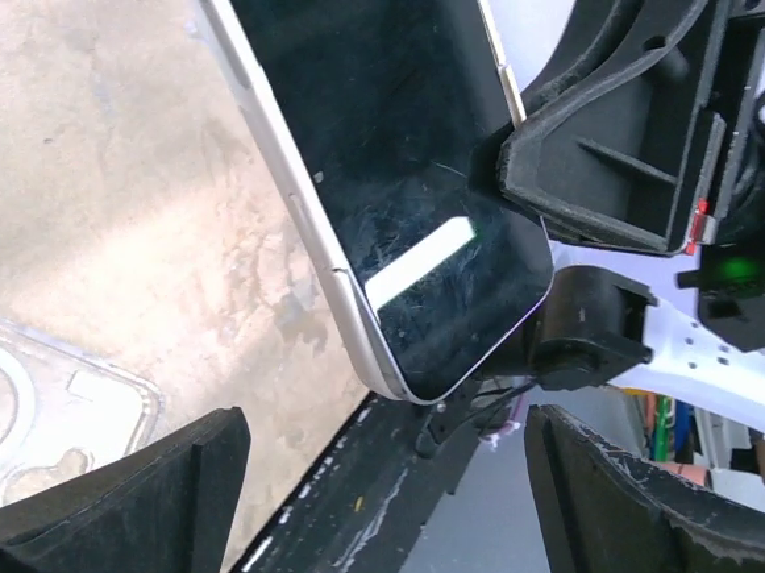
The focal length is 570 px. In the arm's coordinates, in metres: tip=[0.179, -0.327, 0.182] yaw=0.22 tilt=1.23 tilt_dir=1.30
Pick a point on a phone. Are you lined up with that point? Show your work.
Phone: at (365, 82)
Where the gripper would land if lowered vertically: (87, 409)
Error right in the picture ~ -0.031 m, ignoring height (the point only appears right of the landing spot because of the viewpoint)
Error up in the picture ~ 0.073 m
Picture right, in the arm's axes = (cos(yaw), sin(yaw)) = (cos(0.22), sin(0.22)) = (0.976, 0.218)
Picture up, in the arm's axes = (-sin(yaw), cos(yaw)) = (-0.218, 0.976)
Move = error right * picture right + error up * picture up = -0.031 * (0.976, 0.218) + 0.073 * (-0.218, 0.976) = (-0.046, 0.064) m
New position = tip + move = (0.179, -0.327) + (-0.046, 0.064) = (0.133, -0.263) m
Distance to move = sqrt((-0.046)**2 + 0.064**2) = 0.079 m
Lined up (within 0.02 m)? 0.079 >= 0.02, so no
